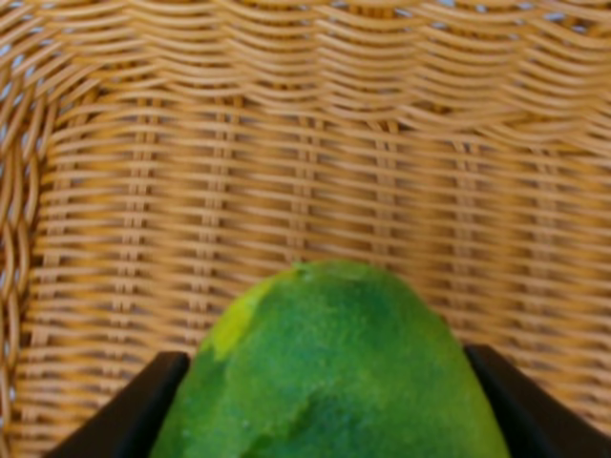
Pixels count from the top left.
What's the depth of the point at (451, 133) in this frame? Measure in millimeters. Just the number.
Answer:
188
How far off is the lime seen at (334, 372) from whoever took this picture? Measure in millimeters. Just the number.
Answer:
83
Can you measure the point at (534, 308) to the point at (507, 405)? Measure in millimeters. Just the number.
Answer:
106
Say the depth of the point at (534, 308). Measure in millimeters. Just the number.
Answer:
190
Is the point at (108, 379) located more distant from the camera compared to the point at (507, 405)? Write 1 for yes and 0 for no.
Answer:
1
Say how far the point at (447, 101) is from the point at (75, 407). Measure in millimeters. Just the number.
Answer:
157
Based on this photo, what's the distance between the lime seen at (334, 372) and the point at (108, 379)? Measure in millimeters. Just the number.
Answer:
134
Camera-to-point at (273, 235) range? Measure in millimeters. Just the number.
Answer:
191
